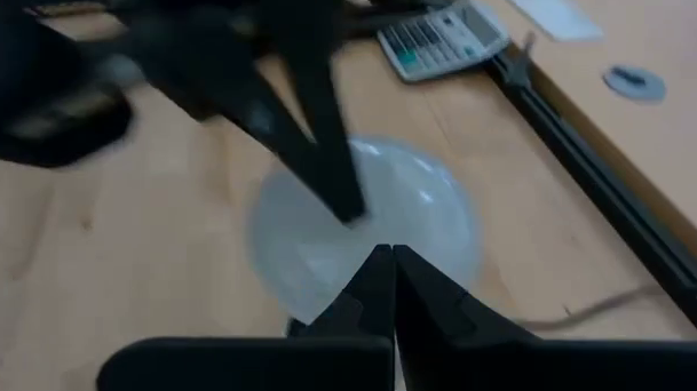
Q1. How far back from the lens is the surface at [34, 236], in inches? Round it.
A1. Its depth is about 13 in.

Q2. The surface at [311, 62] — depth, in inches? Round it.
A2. The camera is 5 in from the surface at [311, 62].

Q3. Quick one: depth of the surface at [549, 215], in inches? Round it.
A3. About 14 in from the camera.

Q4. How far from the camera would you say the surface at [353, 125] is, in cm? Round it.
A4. Estimated at 43 cm.

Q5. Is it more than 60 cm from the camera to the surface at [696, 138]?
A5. No.

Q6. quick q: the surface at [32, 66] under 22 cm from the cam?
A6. Yes.

